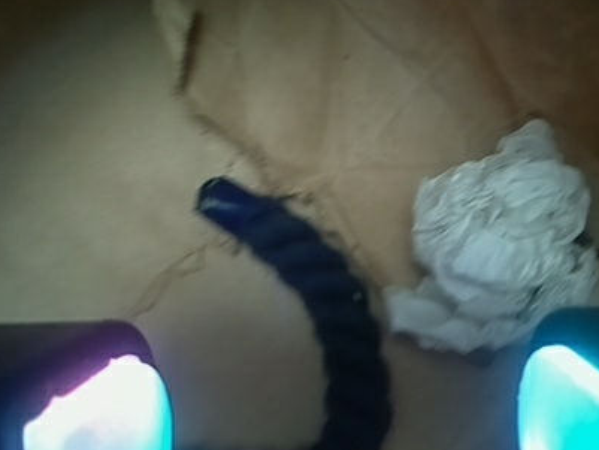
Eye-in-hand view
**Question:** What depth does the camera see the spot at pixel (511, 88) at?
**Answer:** 13.0 centimeters.

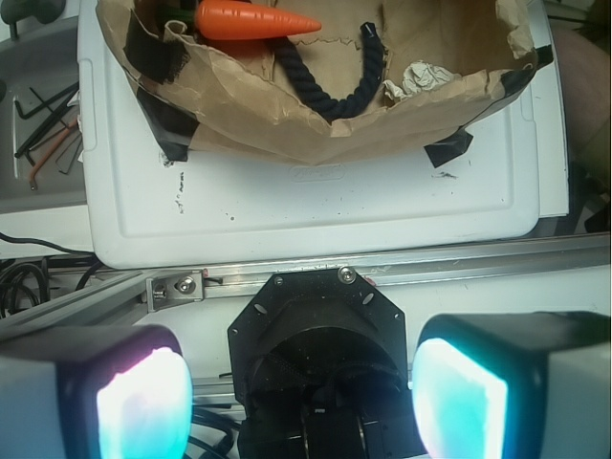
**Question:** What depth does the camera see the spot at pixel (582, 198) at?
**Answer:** 29.2 centimeters.

